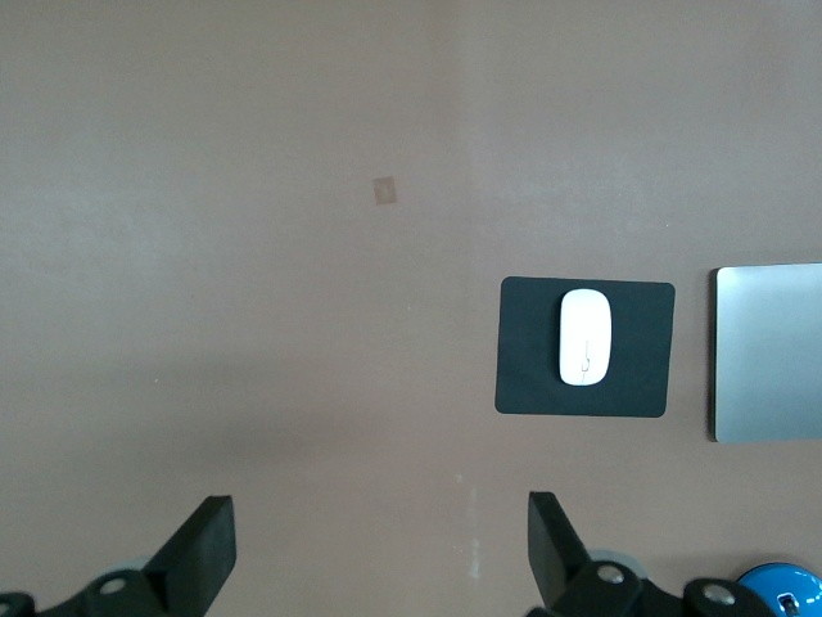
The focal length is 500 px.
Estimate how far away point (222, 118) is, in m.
0.558
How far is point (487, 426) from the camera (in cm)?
59.6
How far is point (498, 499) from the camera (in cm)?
60.5
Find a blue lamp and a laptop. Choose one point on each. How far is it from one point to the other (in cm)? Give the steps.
Blue lamp: pixel (784, 589), depth: about 59.7 cm
Laptop: pixel (768, 352), depth: about 59.3 cm
Difference in the image plane: about 28.6 cm
Depth difference = 59.7 - 59.3 = 0.4 cm
Distance = sqrt(difference in the image plane^2 + depth difference^2) = sqrt(28.6^2 + 0.4^2) = 28.6 cm
